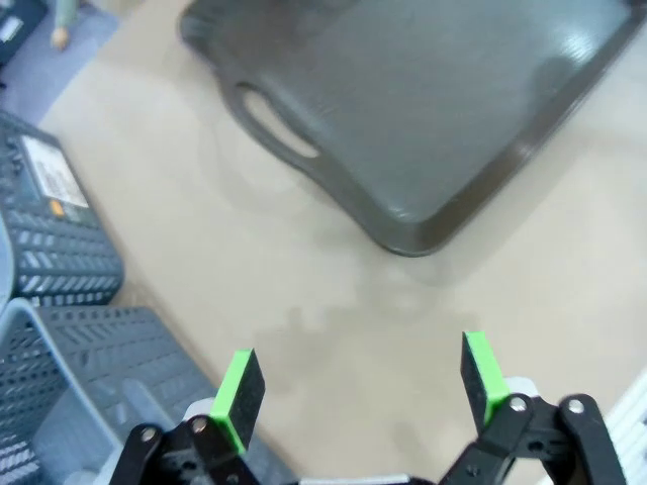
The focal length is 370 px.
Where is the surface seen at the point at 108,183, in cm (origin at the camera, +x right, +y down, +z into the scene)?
(-19.5, -5.8, 28.7)

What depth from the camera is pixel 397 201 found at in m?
0.248

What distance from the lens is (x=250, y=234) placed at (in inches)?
10.44

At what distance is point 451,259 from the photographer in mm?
245

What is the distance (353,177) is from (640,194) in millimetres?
245

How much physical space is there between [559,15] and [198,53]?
0.314 meters

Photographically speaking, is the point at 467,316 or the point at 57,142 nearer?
the point at 467,316

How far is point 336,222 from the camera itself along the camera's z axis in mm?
257

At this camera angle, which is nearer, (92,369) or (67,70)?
(92,369)

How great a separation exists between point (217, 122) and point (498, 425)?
0.276 m

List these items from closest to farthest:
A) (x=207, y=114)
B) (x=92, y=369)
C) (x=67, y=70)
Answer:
1. (x=92, y=369)
2. (x=207, y=114)
3. (x=67, y=70)

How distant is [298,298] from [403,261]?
0.257 feet

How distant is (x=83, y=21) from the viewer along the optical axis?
56.91 inches

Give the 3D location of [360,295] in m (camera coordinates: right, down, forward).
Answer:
(0.024, 0.033, 0.252)

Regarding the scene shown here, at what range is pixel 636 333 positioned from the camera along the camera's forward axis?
0.220 m

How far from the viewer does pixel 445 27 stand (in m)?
0.246

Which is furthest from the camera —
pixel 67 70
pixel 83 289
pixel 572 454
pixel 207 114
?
pixel 67 70

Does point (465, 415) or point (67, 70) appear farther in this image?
point (67, 70)

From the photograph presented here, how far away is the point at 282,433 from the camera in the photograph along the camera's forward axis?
0.255m

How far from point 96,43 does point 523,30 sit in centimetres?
197.8

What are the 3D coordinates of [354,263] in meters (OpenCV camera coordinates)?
(0.020, 0.011, 0.254)

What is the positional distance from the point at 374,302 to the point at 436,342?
5.2cm

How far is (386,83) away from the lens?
0.251 metres
